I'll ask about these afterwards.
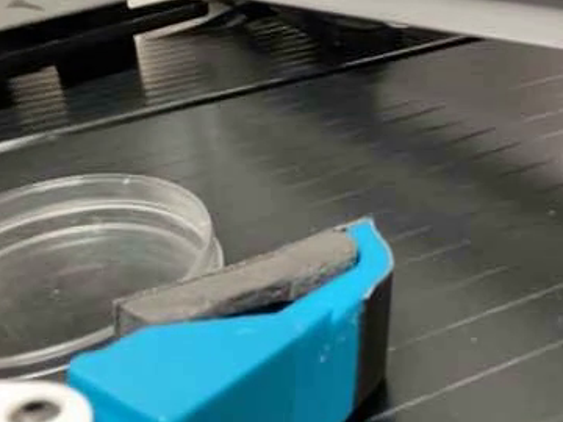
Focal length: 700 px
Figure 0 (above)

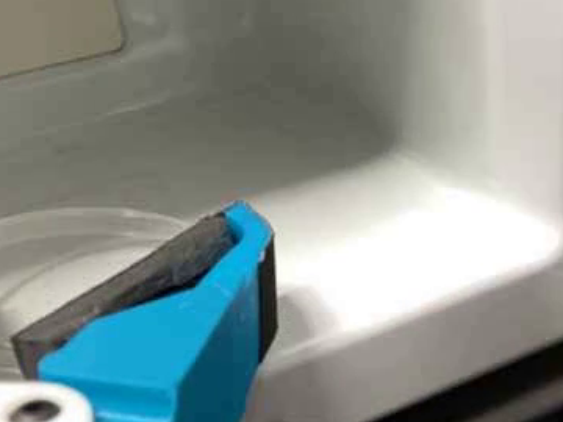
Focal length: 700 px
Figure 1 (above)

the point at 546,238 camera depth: 237 mm
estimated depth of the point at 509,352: 243 mm
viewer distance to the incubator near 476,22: 236 mm
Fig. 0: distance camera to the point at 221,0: 498 mm
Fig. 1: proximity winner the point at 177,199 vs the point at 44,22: The point at 177,199
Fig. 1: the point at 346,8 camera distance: 330 mm
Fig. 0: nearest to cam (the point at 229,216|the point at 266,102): The point at 229,216
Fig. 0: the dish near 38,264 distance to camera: 224 mm
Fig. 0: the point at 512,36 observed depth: 276 mm
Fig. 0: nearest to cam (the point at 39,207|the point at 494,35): The point at 39,207
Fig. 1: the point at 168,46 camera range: 435 mm
